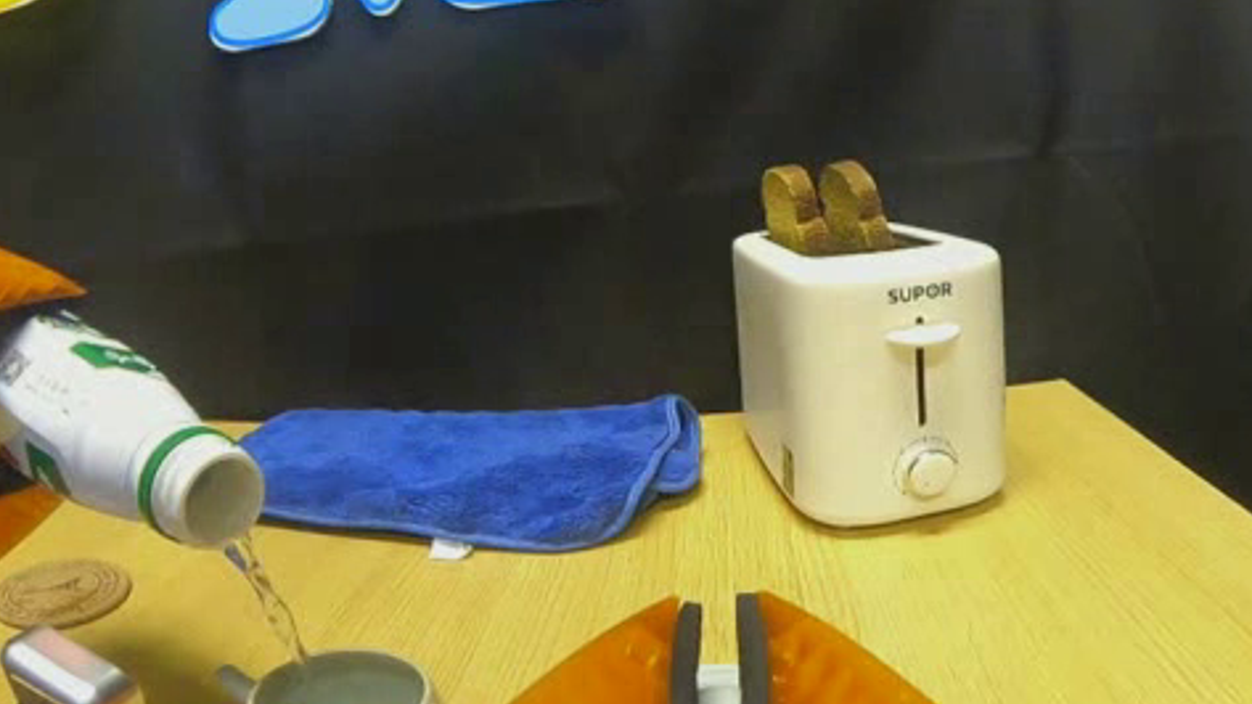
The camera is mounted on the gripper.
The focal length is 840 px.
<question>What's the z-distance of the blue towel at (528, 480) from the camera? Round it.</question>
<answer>0.48m</answer>
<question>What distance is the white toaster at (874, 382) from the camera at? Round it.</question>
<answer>0.42m</answer>
